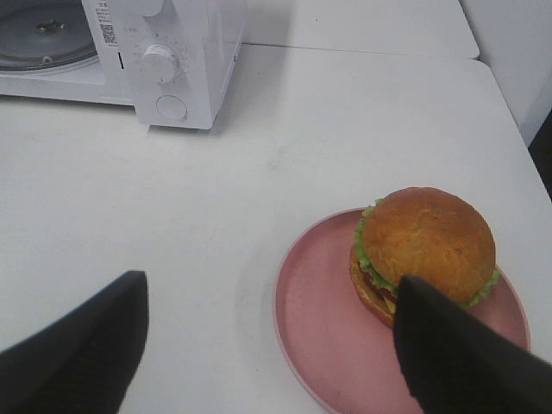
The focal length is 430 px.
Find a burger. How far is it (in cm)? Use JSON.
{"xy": [424, 254], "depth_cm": 31.6}
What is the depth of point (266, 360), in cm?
35.6
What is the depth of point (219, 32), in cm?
52.0
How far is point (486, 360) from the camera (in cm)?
8.2
